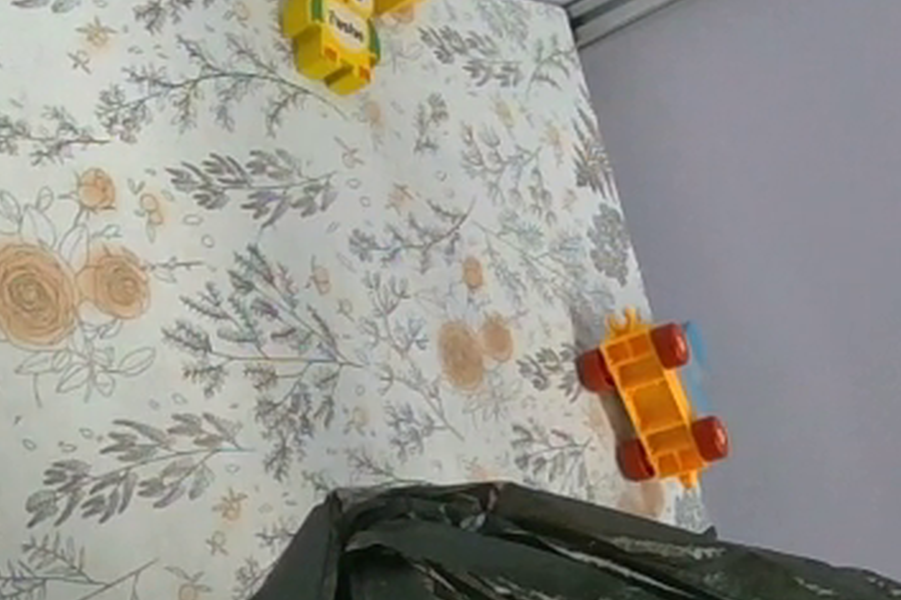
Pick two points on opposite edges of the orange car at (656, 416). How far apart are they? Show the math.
Physical span ≈ 11.3 cm
Edges: (620, 317), (682, 484)
Span in pixels = √((682 − 620)² + (484 − 317)²) = 178 px
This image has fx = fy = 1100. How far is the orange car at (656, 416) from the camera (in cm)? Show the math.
Distance = focal length × physical span / span in pixels = 1100 × 11.3 / 178 = 69.8 cm
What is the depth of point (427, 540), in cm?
13.1
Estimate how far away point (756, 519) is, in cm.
82.2
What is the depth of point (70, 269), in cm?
41.6
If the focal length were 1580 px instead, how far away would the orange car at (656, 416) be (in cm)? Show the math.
Distance = focal length × physical span / span in pixels = 1580 × 11.3 / 178 = 100.3 cm
